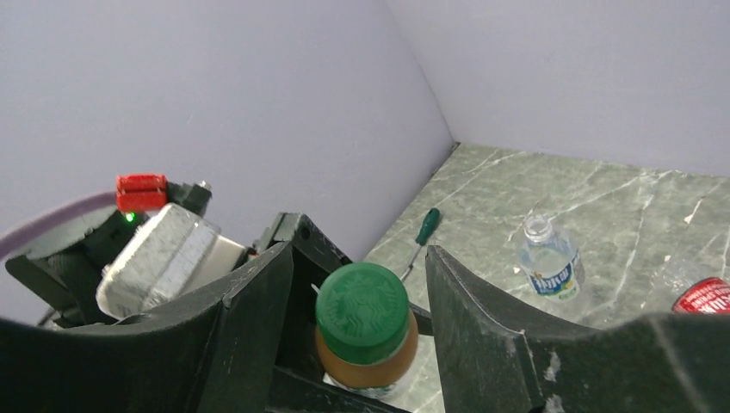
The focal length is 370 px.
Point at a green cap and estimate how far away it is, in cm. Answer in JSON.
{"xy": [361, 309], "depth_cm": 15.7}
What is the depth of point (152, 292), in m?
0.133
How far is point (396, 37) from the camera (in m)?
0.813
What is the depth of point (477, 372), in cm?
7.2
